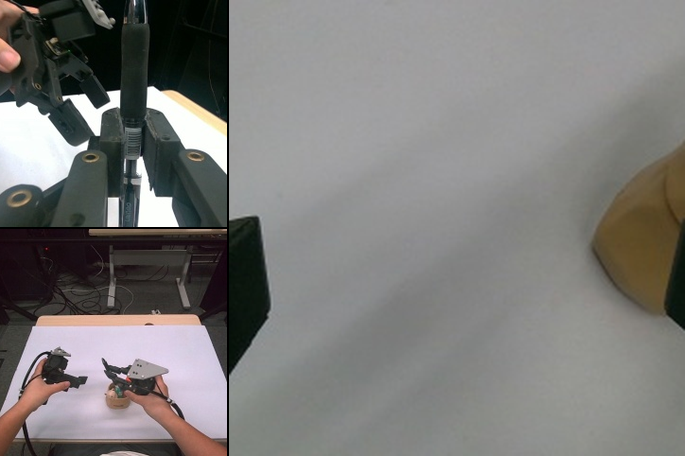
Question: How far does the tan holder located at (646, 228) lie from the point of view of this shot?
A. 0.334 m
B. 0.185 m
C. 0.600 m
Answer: B. 0.185 m

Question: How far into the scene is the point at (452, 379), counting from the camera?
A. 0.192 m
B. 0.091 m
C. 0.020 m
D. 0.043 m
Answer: A. 0.192 m

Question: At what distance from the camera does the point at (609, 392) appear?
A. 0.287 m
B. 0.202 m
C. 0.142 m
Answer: B. 0.202 m

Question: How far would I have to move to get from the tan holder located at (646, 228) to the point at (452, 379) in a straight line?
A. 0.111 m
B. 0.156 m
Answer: A. 0.111 m

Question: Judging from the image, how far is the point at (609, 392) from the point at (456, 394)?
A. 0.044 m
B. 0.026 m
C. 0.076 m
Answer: C. 0.076 m

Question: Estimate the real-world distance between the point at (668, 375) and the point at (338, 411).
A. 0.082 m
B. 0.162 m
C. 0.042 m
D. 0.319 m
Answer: B. 0.162 m

